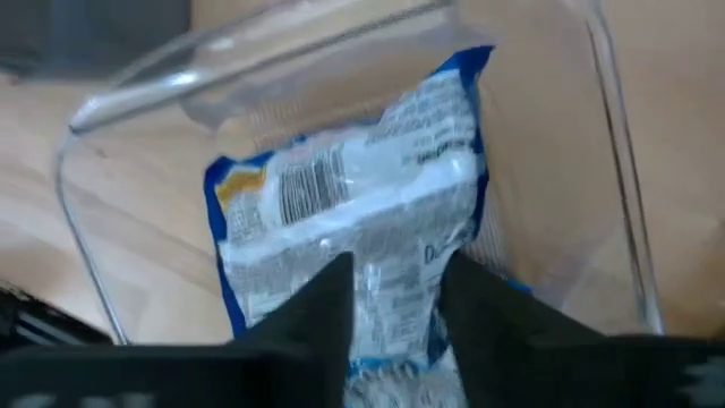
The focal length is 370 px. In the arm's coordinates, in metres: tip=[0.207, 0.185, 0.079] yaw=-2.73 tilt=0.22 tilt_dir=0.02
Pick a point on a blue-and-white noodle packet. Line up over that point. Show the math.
Blue-and-white noodle packet: at (370, 190)
Spot straight below the gripper: (395, 268)
Gap right in the image ≈ -0.009 m
Gap up in the image ≈ 0.021 m
Image right, in the arm's axes = (cos(yaw), sin(yaw)) = (cos(-2.73), sin(-2.73)) = (-0.916, -0.400)
Image up, in the arm's axes = (-sin(yaw), cos(yaw)) = (0.400, -0.916)
Move = gap right × image right + gap up × image up = -0.009 × (-0.916, -0.400) + 0.021 × (0.400, -0.916) = (0.017, -0.016) m
Goal = tip + move = (0.207, 0.185) + (0.017, -0.016) = (0.224, 0.169) m
Length of the move = √(0.017² + (-0.016)²) = 0.023 m
Lined up to begin with (within 0.02 m)? 0.023 ≥ 0.02, so no
